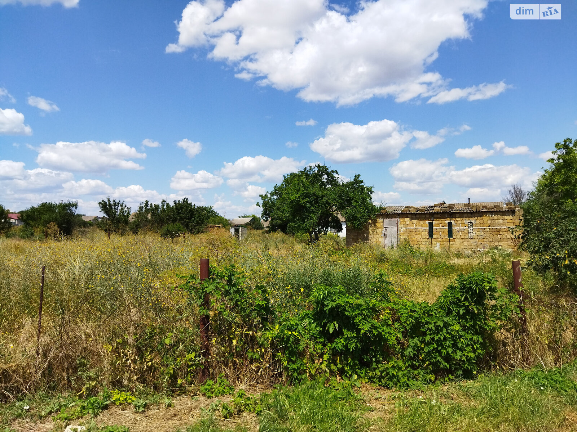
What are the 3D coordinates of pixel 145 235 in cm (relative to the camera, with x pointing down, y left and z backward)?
(101, 732, -1716)

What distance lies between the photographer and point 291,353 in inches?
160

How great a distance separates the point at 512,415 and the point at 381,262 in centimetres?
869

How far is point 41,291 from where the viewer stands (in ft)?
14.1

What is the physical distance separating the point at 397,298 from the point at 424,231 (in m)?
16.5

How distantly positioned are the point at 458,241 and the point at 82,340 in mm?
19858

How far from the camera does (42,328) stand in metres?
4.34

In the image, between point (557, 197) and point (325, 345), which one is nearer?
point (325, 345)

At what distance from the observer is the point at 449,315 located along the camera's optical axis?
4.42m

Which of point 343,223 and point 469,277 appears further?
point 343,223

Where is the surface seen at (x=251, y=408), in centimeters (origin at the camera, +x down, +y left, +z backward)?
(202, 39, -352)

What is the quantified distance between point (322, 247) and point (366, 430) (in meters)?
10.8

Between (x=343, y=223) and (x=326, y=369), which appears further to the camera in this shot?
(x=343, y=223)

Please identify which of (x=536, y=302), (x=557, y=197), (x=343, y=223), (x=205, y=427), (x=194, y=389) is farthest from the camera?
(x=343, y=223)

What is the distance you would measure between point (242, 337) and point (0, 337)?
302 centimetres

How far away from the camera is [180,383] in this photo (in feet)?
12.6

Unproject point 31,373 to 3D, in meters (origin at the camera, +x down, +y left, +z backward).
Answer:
(1.79, 2.91, -3.79)

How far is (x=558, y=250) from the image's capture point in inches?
279

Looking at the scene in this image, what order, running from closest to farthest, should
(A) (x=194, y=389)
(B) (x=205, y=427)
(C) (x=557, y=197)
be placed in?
(B) (x=205, y=427) → (A) (x=194, y=389) → (C) (x=557, y=197)

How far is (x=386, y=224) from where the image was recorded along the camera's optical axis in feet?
70.1

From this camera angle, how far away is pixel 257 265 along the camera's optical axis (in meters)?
6.61

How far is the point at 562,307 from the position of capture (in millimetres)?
4715

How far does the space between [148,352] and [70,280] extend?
2.52 m
